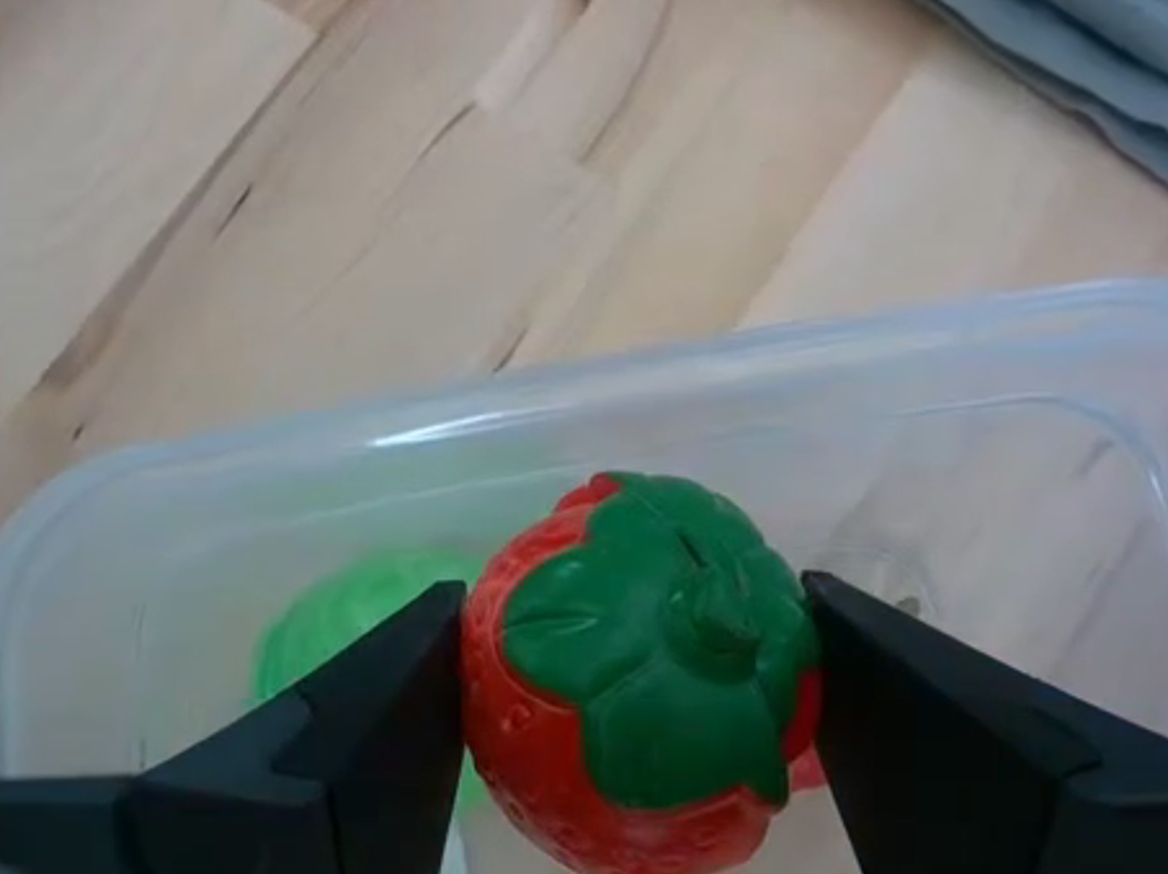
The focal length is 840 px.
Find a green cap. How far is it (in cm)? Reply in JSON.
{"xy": [635, 674], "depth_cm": 8.3}
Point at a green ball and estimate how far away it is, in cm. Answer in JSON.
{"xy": [323, 614], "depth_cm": 18.5}
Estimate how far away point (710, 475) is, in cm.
19.0
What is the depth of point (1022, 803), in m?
0.062
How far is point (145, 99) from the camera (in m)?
0.219
